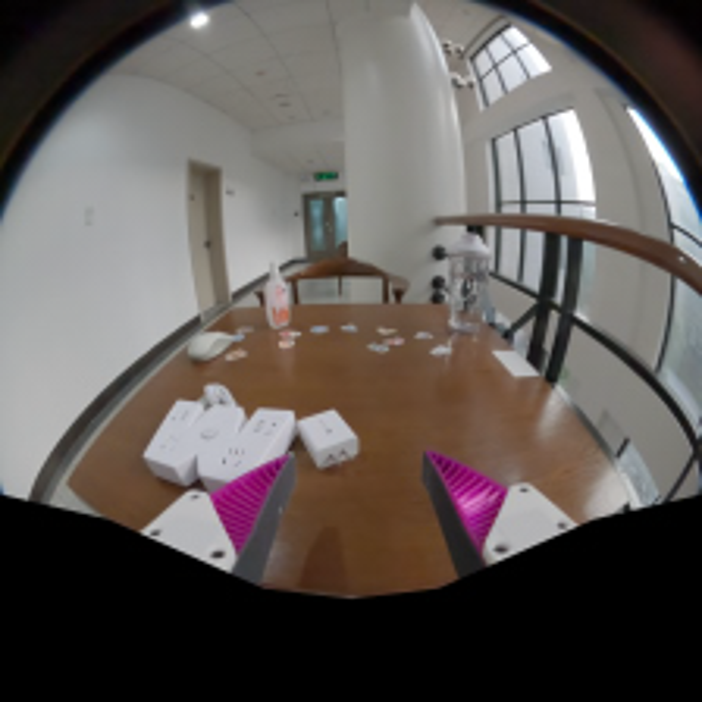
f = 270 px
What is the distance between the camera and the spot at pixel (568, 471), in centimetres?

Approximately 19.9 cm.

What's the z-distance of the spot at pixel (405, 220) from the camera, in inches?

Roughly 57.6 in from the viewpoint.

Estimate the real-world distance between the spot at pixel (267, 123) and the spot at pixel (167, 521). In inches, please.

approx 219.9 in

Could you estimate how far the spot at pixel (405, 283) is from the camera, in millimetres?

Around 1027 mm.

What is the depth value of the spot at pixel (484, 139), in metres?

The depth is 4.506 m.

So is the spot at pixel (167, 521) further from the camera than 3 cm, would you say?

Yes

